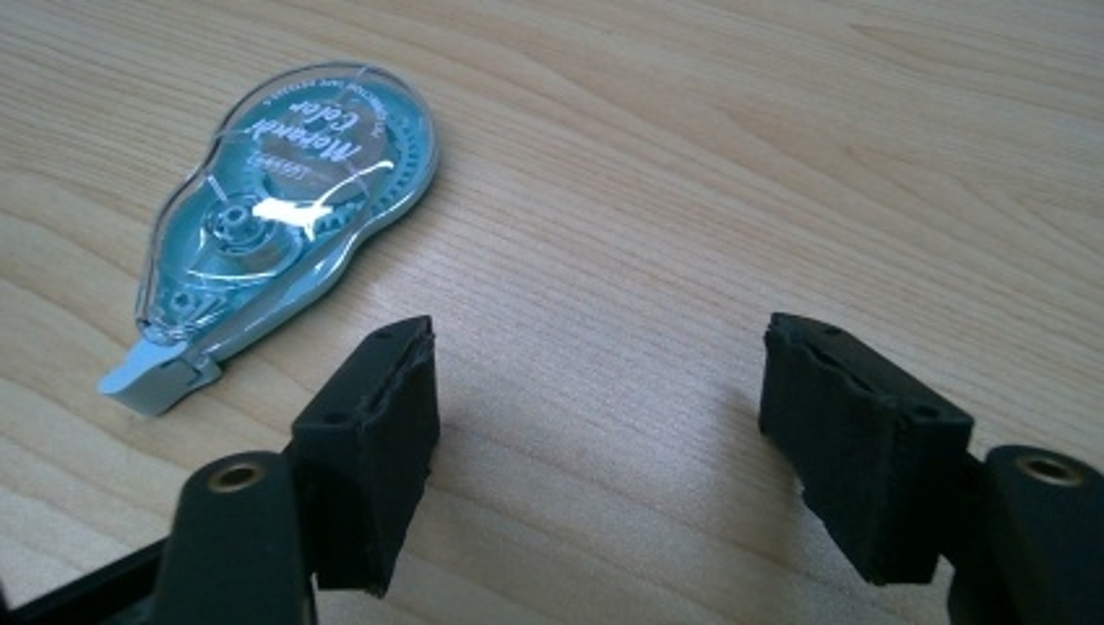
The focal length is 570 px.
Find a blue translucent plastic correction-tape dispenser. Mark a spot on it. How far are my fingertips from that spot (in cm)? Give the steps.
Where the fingertips would meet: pixel (595, 345), depth ≈ 11.2 cm
Blue translucent plastic correction-tape dispenser: pixel (279, 196), depth ≈ 12.2 cm
Forward = object depth − fingertip depth = 12.2 − 11.2 = 1.0 cm
Right of the fingertips ≈ -6.8 cm
Down from the fingertips ≈ -3.2 cm
Distance = √(forward² + right² + down²) = √(1.0² + (-6.8)² + (-3.2)²) = 7.6 cm
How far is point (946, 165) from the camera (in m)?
0.144
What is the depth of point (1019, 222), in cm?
13.4
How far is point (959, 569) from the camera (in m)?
0.062
